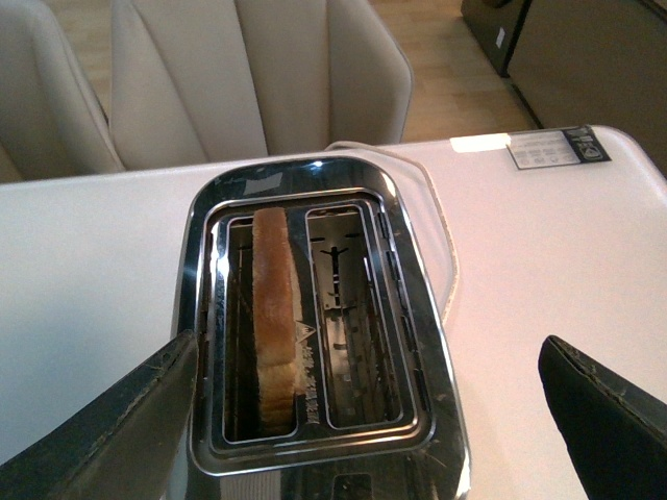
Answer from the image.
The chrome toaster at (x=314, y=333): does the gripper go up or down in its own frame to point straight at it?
down
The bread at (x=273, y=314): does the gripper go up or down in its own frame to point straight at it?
down
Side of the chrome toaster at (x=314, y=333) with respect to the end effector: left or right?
left
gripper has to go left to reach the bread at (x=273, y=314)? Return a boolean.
true
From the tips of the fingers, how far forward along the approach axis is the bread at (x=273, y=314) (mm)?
approx. 81 millimetres
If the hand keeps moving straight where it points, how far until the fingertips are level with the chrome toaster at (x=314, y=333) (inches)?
approx. 4.0 inches
